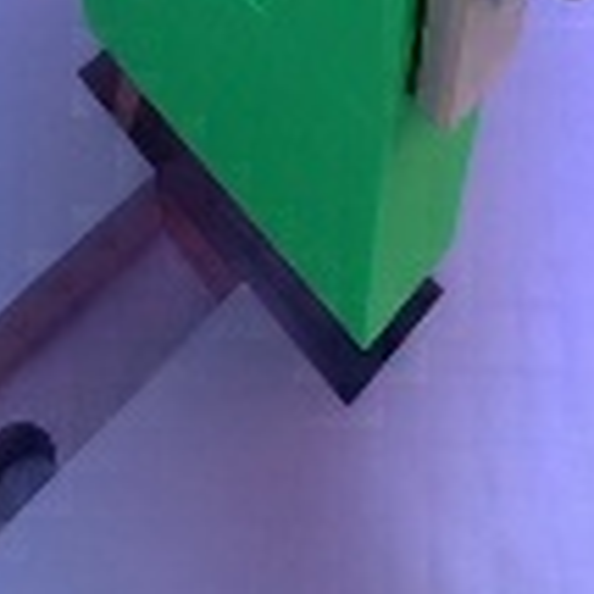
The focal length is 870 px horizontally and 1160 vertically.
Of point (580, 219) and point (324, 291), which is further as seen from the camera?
point (580, 219)

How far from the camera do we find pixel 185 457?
194mm

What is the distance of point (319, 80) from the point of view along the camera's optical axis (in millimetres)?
151

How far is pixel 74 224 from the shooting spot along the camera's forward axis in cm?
21.7

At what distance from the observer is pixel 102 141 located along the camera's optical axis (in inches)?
8.96

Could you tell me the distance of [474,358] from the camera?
8.09 inches

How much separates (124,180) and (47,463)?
57mm

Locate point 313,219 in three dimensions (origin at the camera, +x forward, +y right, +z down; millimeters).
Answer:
(177, 3, -12)

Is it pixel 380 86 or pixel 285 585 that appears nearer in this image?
pixel 380 86

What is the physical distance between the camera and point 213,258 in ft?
0.76

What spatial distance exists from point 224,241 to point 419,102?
0.319ft

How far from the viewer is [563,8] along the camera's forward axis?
25.2 centimetres

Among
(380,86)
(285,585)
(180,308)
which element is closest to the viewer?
(380,86)

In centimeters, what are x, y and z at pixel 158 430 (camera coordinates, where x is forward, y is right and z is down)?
(19.6, -3.0, 2.2)

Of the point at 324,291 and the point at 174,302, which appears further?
the point at 174,302

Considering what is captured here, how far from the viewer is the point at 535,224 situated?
0.725ft

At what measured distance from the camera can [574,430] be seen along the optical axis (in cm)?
19.9

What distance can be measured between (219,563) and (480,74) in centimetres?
9.5

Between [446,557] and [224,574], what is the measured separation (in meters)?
0.05

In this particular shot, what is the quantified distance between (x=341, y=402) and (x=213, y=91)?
60mm

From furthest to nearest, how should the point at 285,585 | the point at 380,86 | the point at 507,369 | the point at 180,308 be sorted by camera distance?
the point at 180,308
the point at 507,369
the point at 285,585
the point at 380,86

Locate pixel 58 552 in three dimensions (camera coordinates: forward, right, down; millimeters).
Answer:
(185, -49, 39)
